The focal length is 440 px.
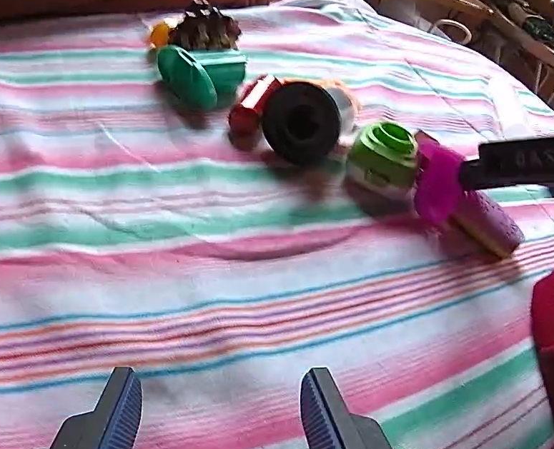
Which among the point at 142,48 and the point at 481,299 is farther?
the point at 142,48

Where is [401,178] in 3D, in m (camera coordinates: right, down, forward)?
(0.084, -0.032, 0.289)

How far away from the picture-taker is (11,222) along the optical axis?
0.655 feet

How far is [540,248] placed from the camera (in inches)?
12.82

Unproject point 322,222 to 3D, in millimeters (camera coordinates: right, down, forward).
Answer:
(28, -1, 268)

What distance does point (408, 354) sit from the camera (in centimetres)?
21.3

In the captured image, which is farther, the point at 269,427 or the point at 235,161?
the point at 235,161

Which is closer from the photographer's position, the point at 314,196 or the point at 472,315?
the point at 472,315

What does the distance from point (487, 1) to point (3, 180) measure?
1.89 meters

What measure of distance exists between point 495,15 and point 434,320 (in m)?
1.77

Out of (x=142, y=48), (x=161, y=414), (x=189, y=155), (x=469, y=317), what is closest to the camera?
(x=161, y=414)

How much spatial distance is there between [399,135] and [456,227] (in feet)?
0.25

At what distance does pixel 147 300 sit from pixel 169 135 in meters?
0.14

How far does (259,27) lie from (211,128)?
0.23 m

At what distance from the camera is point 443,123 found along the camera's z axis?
1.422 feet

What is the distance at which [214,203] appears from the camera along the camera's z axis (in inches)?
10.01

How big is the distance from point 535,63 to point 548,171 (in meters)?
2.05

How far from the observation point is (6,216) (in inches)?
7.95

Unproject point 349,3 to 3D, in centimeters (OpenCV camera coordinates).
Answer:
(12.3, -35.3, 63.5)

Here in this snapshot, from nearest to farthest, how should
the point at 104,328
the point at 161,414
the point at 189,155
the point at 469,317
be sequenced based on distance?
the point at 161,414 → the point at 104,328 → the point at 469,317 → the point at 189,155

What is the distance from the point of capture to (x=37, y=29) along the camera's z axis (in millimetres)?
367

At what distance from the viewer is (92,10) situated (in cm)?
40.3

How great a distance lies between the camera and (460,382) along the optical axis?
0.686ft
